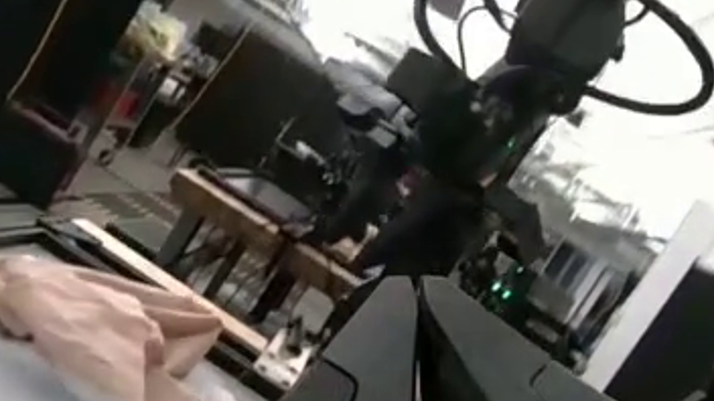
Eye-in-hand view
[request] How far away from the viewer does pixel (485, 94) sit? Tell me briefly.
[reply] Approximately 0.41 m.
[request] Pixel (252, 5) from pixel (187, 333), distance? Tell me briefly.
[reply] Around 4.52 m.
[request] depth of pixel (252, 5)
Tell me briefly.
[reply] Looks like 4.83 m.
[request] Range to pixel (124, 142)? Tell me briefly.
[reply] Roughly 4.69 m from the viewpoint.
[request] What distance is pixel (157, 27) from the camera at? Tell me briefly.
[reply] Roughly 4.66 m from the viewpoint.
